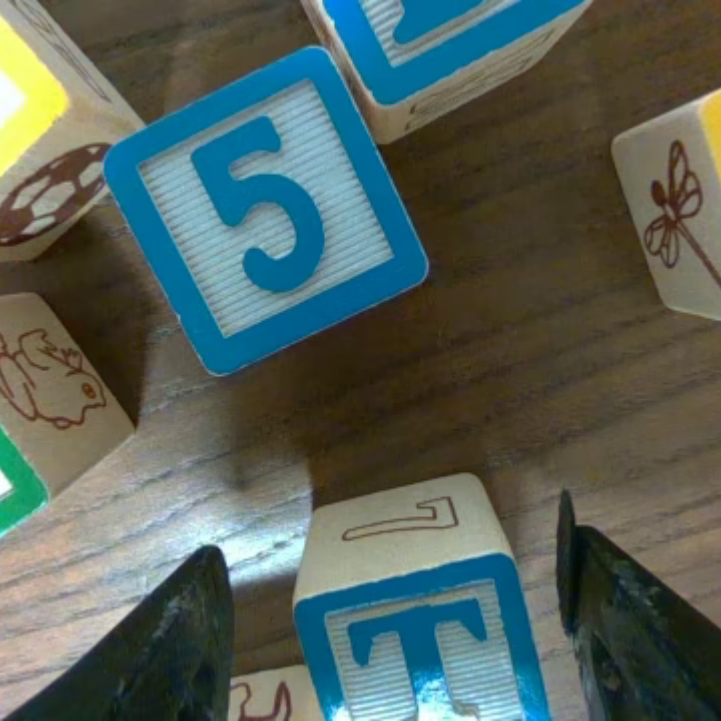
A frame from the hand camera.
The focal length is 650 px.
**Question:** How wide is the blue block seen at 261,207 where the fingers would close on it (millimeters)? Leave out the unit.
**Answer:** 29

